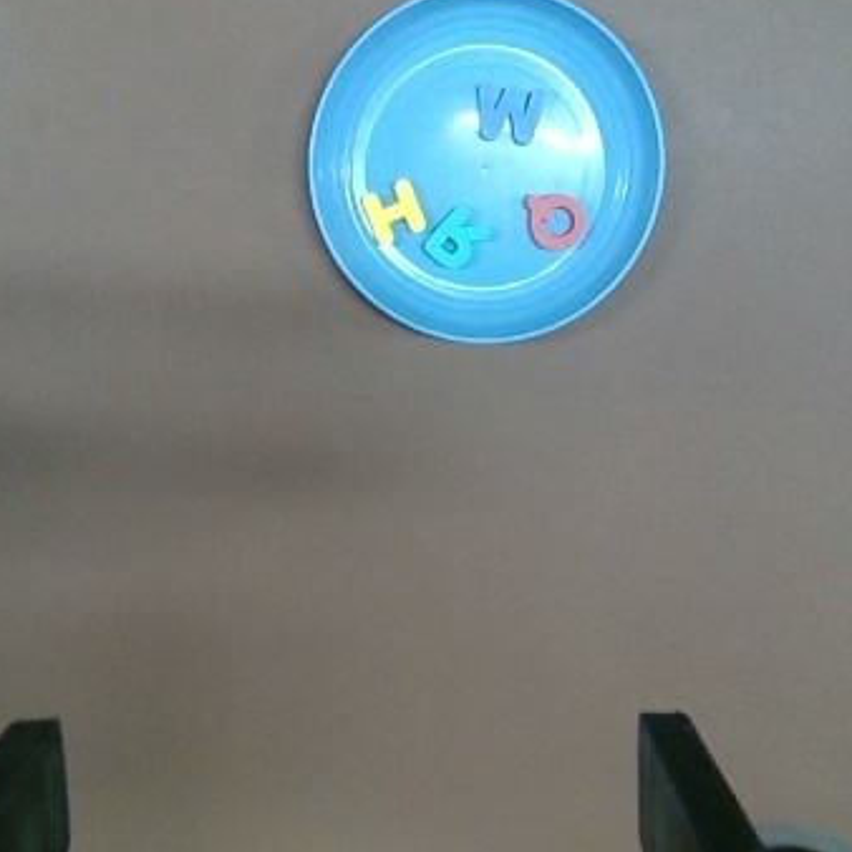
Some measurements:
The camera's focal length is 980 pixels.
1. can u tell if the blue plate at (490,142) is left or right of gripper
right
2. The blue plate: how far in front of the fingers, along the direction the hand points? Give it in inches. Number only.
16.3
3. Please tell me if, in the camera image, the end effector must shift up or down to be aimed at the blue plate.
up
